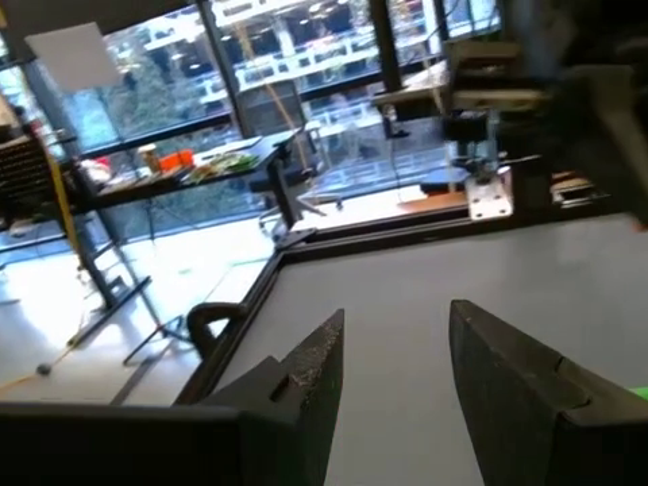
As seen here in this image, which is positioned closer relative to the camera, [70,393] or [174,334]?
[70,393]

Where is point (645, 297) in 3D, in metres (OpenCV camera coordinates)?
(0.292, 0.050, 0.377)

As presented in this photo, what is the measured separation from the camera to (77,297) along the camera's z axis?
3.154m

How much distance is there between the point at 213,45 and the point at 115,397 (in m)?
2.374

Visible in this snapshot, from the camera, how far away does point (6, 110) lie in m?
3.291

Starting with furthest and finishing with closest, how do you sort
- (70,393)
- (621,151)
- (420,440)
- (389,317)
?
1. (70,393)
2. (389,317)
3. (420,440)
4. (621,151)

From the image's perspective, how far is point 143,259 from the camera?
355.8 cm

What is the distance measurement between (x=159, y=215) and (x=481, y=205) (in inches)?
134.76

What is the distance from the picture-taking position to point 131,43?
3.166 m

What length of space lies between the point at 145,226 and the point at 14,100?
1.255m

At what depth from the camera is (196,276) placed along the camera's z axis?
9.855 feet

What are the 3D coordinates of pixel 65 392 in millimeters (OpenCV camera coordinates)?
(-1228, 711, 2123)

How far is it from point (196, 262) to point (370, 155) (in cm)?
152.1

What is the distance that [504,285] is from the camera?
455 mm

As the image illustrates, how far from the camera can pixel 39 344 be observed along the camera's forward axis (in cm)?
266.0

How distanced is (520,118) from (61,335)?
3.045 metres

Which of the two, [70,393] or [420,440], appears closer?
[420,440]

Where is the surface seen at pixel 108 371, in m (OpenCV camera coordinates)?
(-1.061, 0.638, 2.199)

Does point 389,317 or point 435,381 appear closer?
point 435,381

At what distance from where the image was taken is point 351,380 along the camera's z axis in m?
0.395

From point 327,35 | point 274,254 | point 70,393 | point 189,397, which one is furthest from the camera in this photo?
point 327,35

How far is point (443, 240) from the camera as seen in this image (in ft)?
1.915

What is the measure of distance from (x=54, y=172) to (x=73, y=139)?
0.226m
